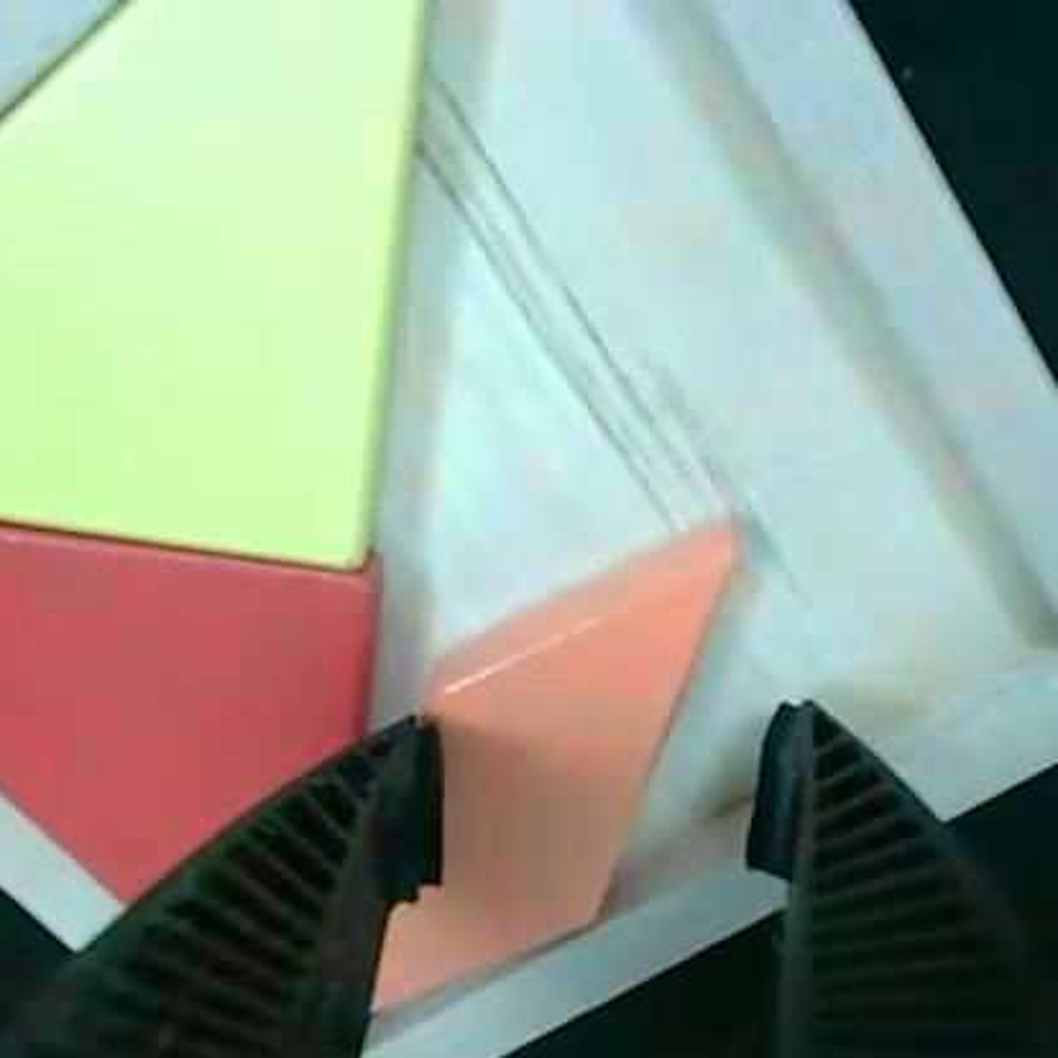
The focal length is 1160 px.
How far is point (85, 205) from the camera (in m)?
0.099
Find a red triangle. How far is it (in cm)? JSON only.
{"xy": [93, 691], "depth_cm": 11.6}
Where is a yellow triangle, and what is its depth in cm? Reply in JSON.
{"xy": [144, 282], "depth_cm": 10.2}
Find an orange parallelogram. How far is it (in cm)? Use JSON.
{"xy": [566, 737], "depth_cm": 11.9}
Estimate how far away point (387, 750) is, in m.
0.114
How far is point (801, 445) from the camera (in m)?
0.111
